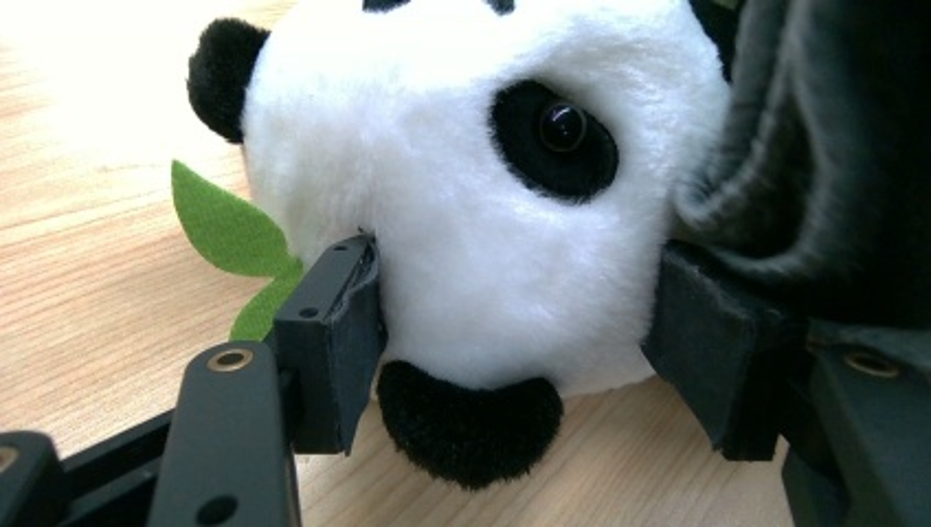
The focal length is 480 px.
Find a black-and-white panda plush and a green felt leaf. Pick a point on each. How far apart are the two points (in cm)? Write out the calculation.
Black-and-white panda plush: at (479, 130), depth ≈ 9.5 cm
Green felt leaf: at (233, 236), depth ≈ 13.0 cm
Gap in the image plane ≈ 6.9 cm
Depth gap = 13.0 - 9.5 = 3.5 cm
Straight-line distance = √(gap in the image plane² + depth gap²) = √(6.9² + 3.5²) = 7.7 cm
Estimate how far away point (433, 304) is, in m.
0.096
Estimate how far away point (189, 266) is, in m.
0.153
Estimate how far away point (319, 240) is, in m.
0.116
